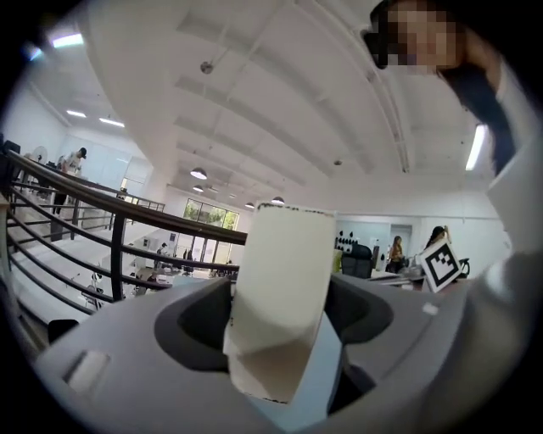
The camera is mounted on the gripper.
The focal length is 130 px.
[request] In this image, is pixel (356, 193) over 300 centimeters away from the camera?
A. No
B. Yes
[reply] B
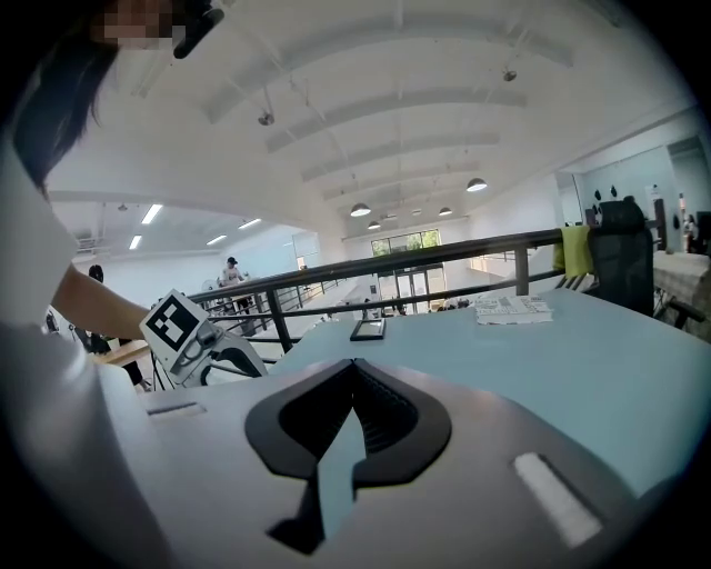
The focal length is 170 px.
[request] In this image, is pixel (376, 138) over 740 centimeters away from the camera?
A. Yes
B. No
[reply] B
